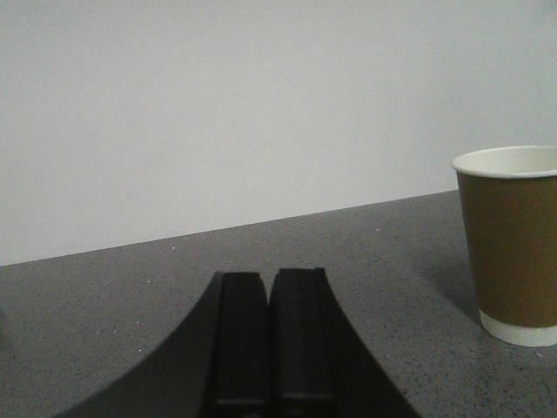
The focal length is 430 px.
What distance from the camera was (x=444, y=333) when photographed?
1.127 ft

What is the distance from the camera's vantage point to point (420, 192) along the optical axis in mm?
706

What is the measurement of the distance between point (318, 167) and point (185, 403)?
2.066ft

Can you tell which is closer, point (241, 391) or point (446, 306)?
point (241, 391)

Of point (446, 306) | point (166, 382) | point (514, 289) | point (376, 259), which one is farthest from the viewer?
point (376, 259)

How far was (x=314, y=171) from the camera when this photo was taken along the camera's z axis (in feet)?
2.243

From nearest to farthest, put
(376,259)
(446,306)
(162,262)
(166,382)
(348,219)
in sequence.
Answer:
(166,382)
(446,306)
(376,259)
(162,262)
(348,219)

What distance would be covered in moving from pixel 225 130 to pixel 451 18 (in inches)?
14.80

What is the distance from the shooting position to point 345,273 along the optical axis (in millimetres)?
472

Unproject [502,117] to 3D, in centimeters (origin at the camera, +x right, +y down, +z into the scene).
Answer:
(37.0, -11.8, 68.7)

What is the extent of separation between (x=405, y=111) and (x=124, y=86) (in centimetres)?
42.7

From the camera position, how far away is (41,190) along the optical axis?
65.3 centimetres

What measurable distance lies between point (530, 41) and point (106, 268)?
71.1 centimetres

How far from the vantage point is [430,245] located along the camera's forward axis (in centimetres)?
51.2

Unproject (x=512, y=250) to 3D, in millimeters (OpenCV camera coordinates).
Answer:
(168, 40, 299)

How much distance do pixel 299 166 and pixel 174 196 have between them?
20.2 centimetres

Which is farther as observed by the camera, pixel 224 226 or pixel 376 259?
pixel 224 226

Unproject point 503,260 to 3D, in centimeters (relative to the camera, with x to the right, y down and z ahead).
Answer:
(16.5, 4.9, 30.7)

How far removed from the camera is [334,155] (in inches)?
26.79

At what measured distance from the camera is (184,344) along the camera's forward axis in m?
0.080

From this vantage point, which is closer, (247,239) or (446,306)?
(446,306)

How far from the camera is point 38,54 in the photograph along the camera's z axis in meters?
0.612

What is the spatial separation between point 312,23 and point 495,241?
17.48 inches
